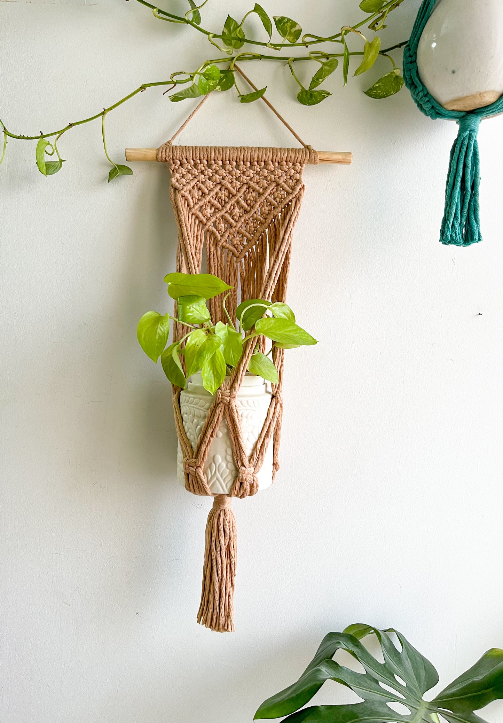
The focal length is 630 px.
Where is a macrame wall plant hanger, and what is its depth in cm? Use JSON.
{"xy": [252, 264], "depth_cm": 85.1}
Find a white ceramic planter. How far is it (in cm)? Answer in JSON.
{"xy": [221, 443], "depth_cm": 78.0}
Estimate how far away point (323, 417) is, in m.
0.905
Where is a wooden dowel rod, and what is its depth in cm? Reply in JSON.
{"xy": [321, 155], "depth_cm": 84.4}
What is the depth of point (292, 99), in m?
0.870
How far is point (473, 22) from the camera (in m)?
0.737
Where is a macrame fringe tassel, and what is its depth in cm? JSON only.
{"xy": [219, 568], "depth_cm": 82.1}
